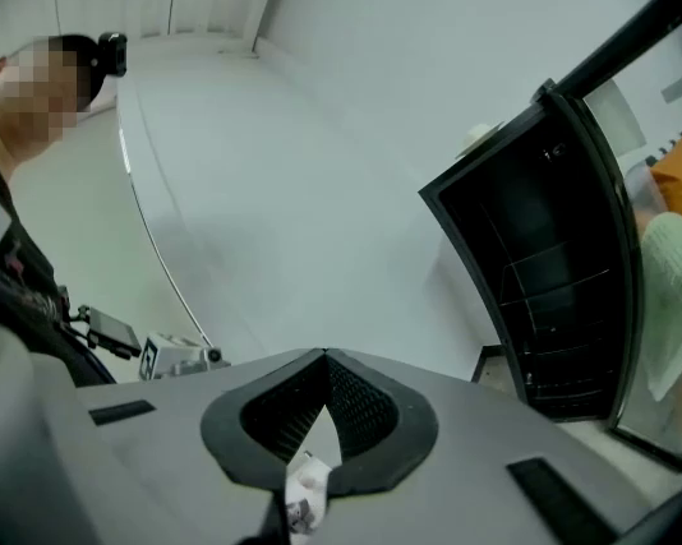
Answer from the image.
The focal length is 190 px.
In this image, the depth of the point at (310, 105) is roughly 0.900 m.
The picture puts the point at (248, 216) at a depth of 0.575 m.
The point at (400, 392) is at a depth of 0.067 m.
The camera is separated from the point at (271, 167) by 0.663 m.
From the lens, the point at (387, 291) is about 0.752 m away.
